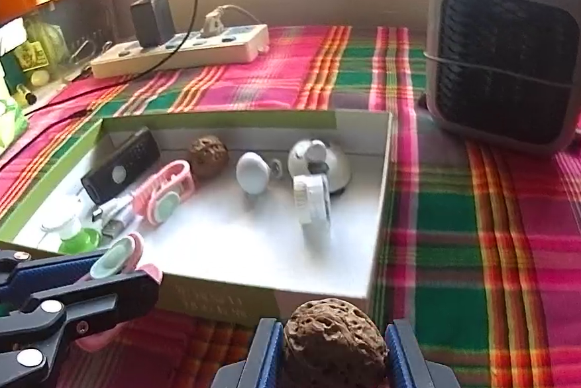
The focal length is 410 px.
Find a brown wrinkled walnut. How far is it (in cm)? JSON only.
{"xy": [334, 357], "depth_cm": 10.0}
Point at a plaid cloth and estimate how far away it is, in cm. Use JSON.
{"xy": [564, 287], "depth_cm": 18.8}
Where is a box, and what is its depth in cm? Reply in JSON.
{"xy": [266, 298], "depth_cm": 16.4}
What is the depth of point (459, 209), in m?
0.236
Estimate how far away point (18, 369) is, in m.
0.075
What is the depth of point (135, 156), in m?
0.274
